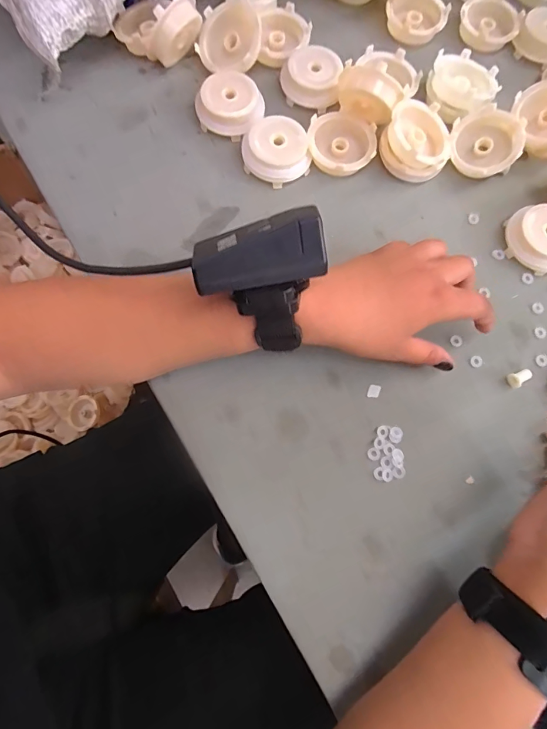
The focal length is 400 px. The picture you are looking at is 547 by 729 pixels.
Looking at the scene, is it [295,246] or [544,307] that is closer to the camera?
[295,246]

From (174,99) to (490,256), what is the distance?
31.0 cm

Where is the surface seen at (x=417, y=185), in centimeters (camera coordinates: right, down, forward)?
(12.5, -15.5, 35.0)

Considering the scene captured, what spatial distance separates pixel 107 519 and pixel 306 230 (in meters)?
0.307

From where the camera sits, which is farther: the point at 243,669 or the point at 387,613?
the point at 243,669

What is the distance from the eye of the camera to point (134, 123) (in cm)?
35.3

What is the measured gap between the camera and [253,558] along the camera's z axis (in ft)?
0.858

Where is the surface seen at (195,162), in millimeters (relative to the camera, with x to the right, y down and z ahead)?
(-68, -176, 353)

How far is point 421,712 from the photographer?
209 millimetres

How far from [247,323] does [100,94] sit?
27.7 cm

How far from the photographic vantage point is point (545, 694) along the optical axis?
202 millimetres

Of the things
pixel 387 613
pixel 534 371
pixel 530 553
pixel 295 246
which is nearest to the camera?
pixel 295 246

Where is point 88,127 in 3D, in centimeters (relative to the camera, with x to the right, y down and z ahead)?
(-15.9, -20.3, 34.7)

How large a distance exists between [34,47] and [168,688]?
50.5 cm

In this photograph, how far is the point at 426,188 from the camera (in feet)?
1.154

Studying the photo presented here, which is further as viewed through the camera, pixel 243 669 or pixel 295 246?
pixel 243 669

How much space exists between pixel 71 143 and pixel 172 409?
0.247 m

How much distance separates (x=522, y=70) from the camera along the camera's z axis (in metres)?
0.396

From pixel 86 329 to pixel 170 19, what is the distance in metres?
0.272

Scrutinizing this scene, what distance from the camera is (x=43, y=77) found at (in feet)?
1.191

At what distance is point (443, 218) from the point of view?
13.64 inches

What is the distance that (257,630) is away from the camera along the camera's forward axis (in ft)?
1.128

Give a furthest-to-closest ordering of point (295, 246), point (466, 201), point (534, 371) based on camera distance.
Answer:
point (466, 201), point (534, 371), point (295, 246)
